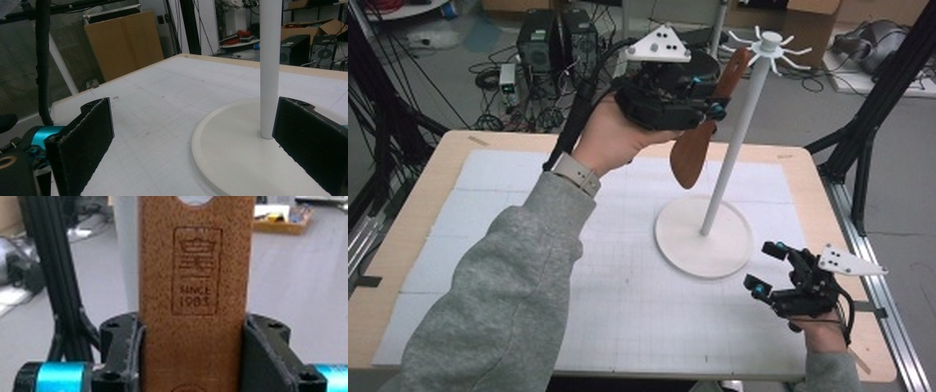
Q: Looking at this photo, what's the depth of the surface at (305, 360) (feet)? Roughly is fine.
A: 5 feet
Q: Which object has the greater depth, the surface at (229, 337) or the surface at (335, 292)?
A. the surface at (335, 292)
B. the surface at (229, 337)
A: A.
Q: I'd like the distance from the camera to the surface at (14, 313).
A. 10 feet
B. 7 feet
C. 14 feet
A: B.
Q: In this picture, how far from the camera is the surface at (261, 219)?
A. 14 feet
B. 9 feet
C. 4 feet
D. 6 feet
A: B.
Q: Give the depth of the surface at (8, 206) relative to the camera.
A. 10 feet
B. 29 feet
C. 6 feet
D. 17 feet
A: A.
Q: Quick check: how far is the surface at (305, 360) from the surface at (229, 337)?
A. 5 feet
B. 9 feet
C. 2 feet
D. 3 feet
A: A.
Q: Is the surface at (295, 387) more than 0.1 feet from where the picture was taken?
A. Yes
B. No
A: A.
